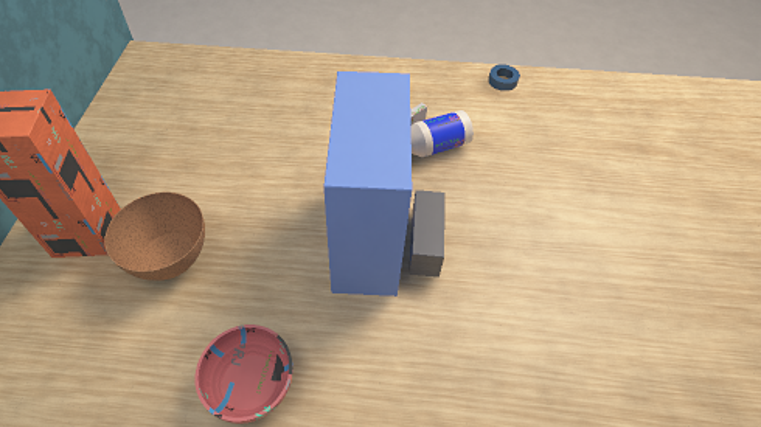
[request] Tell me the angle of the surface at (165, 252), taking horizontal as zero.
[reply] 0°
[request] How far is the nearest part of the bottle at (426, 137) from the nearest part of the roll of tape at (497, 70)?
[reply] 14.3 cm
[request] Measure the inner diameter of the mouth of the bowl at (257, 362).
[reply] 10.4 cm
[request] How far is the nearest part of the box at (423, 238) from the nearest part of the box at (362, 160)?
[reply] 1.7 cm
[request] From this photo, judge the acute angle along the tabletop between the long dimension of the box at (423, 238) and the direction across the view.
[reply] 85°
